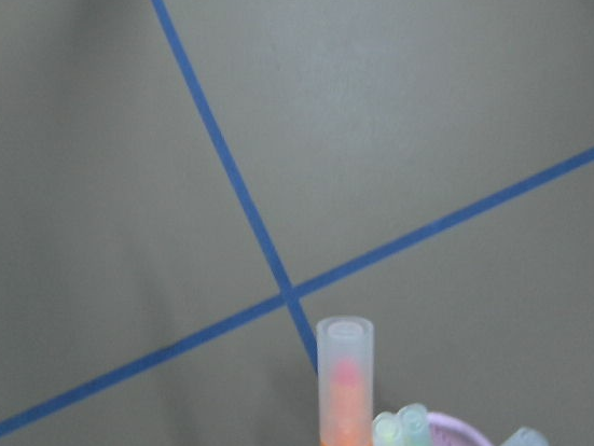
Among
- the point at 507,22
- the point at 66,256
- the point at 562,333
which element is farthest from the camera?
the point at 507,22

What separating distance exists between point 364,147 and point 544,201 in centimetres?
14.2

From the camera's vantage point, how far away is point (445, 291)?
35.9 cm

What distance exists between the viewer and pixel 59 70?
431 mm

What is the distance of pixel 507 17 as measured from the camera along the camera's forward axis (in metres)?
0.41

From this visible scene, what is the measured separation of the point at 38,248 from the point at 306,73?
0.827ft

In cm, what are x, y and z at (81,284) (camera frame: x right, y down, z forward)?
(-16.2, 4.7, 38.1)

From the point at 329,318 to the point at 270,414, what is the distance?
0.255ft

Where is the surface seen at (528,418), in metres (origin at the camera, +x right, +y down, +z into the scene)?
(0.157, 0.133, 0.333)

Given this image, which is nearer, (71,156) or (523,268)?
(523,268)

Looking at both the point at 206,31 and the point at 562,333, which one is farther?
the point at 206,31

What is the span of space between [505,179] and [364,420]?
275mm

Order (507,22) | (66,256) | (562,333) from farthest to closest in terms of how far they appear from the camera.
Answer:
(507,22) > (66,256) > (562,333)

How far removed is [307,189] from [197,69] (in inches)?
5.55

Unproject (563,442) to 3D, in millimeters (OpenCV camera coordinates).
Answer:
(178, 147, 327)

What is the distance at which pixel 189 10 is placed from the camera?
1.433ft

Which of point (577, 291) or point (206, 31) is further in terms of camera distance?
point (206, 31)

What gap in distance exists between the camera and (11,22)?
0.45m

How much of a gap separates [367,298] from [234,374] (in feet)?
0.36

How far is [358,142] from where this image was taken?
1.294 feet

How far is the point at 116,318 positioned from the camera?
0.37 metres

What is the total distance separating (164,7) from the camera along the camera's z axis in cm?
44.0

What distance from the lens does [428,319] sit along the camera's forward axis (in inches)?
13.99
